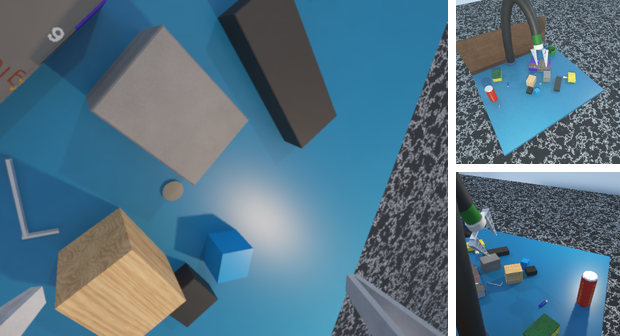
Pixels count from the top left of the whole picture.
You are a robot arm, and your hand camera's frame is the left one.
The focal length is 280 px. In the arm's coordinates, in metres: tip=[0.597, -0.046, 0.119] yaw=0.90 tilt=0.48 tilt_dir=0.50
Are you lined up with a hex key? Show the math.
Hex key: at (20, 205)
Spot straight below the gripper: (124, 151)
Gap right in the image ≈ -0.071 m
Gap up in the image ≈ -0.021 m
Image right, in the arm's axes = (cos(yaw), sin(yaw)) = (cos(0.90), sin(0.90)) = (0.622, 0.783)
Image up, in the arm's axes = (-sin(yaw), cos(yaw)) = (-0.783, 0.622)
Move = gap right × image right + gap up × image up = -0.071 × (0.622, 0.783) + (-0.021) × (-0.783, 0.622) = (-0.028, -0.069) m
Target = tip + move = (0.597, -0.046) + (-0.028, -0.069) = (0.569, -0.115) m
Distance to move = √((-0.028)² + (-0.069)²) = 0.074 m
Lined up (within 0.02 m)? 0.074 ≥ 0.02, so no
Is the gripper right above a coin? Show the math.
Coin: at (172, 190)
Spot straight below the gripper: (124, 151)
Gap right in the image ≈ 0.032 m
Gap up in the image ≈ -0.041 m
Image right, in the arm's axes = (cos(yaw), sin(yaw)) = (cos(0.90), sin(0.90)) = (0.622, 0.783)
Image up, in the arm's axes = (-sin(yaw), cos(yaw)) = (-0.783, 0.622)
Move = gap right × image right + gap up × image up = 0.032 × (0.622, 0.783) + (-0.041) × (-0.783, 0.622) = (0.052, 0.000) m
Target = tip + move = (0.597, -0.046) + (0.052, 0.000) = (0.649, -0.046) m
Distance to move = √(0.052² + 0.000²) = 0.052 m
Lined up (within 0.02 m)? 0.052 ≥ 0.02, so no
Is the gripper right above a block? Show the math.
Block: at (166, 104)
Spot straight below the gripper: (124, 151)
Gap right in the image ≈ 0.022 m
Gap up in the image ≈ 0.042 m
Image right, in the arm's axes = (cos(yaw), sin(yaw)) = (cos(0.90), sin(0.90)) = (0.622, 0.783)
Image up, in the arm's axes = (-sin(yaw), cos(yaw)) = (-0.783, 0.622)
Move = gap right × image right + gap up × image up = 0.022 × (0.622, 0.783) + 0.042 × (-0.783, 0.622) = (-0.019, 0.043) m
Target = tip + move = (0.597, -0.046) + (-0.019, 0.043) = (0.578, -0.003) m
Distance to move = √((-0.019)² + 0.043²) = 0.047 m
Lined up (within 0.02 m)? 0.047 ≥ 0.02, so no
